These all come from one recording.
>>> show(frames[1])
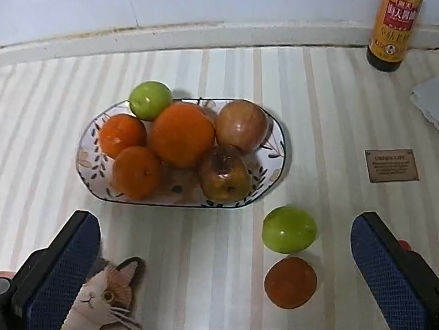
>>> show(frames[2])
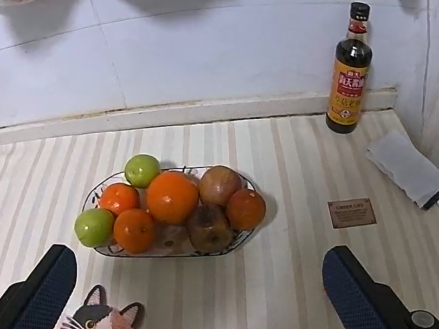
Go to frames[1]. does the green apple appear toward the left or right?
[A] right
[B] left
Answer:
[A] right
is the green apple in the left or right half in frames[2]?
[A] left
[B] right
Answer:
[A] left
